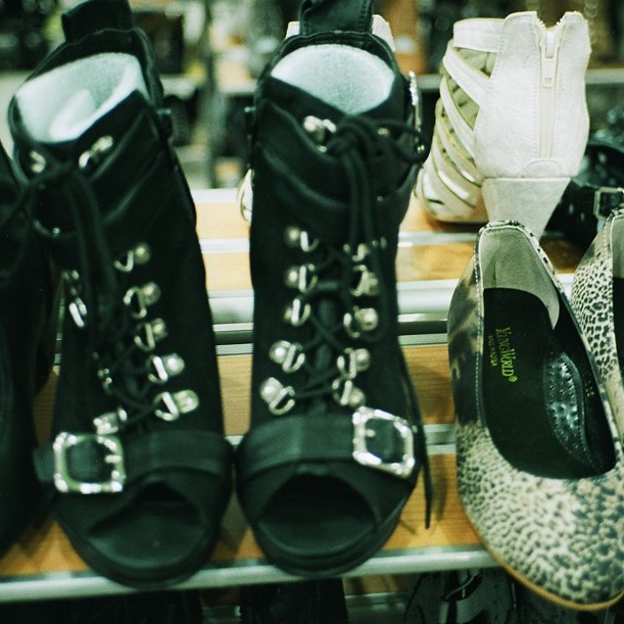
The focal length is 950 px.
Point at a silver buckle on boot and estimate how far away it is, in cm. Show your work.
Pixel: (107, 458)
Edge pixels: (54, 459), (126, 469)
Apparent size = sqrt((126 - 54)^2 + (469 - 459)^2) = 73 px
True size: about 2.9 cm
Distance = focal length * true size / apparent size = 950 * 2.9 / 73 = 37.7 cm
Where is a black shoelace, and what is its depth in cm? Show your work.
Pixel: (354, 270)
Edge pixels: (365, 118), (427, 524)
Apparent size = sqrt((427 - 365)^2 + (524 - 118)^2) = 411 px
True size: about 17.1 cm
Distance = focal length * true size / apparent size = 950 * 17.1 / 411 = 39.5 cm
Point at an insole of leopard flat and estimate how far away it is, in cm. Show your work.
Pixel: (539, 390)
Edge pixels: (497, 287), (574, 476)
Apparent size = sqrt((574 - 497)^2 + (476 - 287)^2) = 204 px
True size: about 10.3 cm
Distance = focal length * true size / apparent size = 950 * 10.3 / 204 = 48.0 cm
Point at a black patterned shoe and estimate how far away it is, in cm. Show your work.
Pixel: (123, 308)
Edge pixels: (85, 3), (156, 584)
Apparent size = sqrt((156 - 85)^2 + (584 - 3)^2) = 585 px
True size: about 24.0 cm
Distance = focal length * true size / apparent size = 950 * 24.0 / 585 = 39.0 cm
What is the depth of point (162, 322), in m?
0.404
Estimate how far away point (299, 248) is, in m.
0.403
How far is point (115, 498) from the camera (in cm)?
37.6
